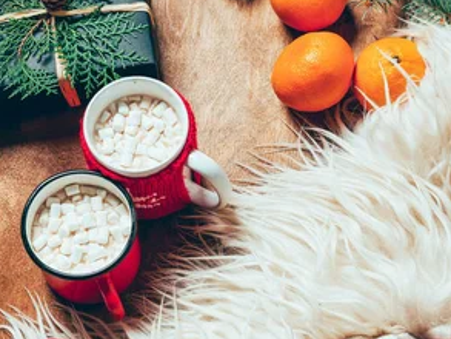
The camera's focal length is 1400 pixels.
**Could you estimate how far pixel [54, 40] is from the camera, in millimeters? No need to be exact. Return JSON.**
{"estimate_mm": 1120}

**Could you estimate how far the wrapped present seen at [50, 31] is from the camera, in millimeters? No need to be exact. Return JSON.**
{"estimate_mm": 1124}

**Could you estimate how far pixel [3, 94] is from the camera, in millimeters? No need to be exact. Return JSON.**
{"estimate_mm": 1123}

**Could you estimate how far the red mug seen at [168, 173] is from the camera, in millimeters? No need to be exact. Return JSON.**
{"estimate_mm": 1076}

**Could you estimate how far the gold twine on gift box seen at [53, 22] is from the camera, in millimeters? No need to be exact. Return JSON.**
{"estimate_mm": 1126}

